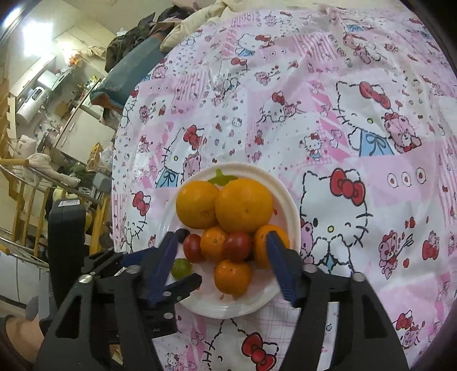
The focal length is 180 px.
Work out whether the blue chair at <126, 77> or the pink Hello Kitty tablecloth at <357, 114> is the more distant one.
The blue chair is deeper.
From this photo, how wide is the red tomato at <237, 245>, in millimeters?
31 millimeters or so.
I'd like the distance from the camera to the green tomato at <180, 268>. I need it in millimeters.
Close to 203 millimeters.
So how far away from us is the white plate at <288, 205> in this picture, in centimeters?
Its depth is about 17.8 centimeters.
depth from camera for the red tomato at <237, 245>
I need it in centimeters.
About 16.6 centimeters.
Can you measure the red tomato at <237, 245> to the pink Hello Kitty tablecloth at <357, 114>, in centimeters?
About 22.5 centimeters.
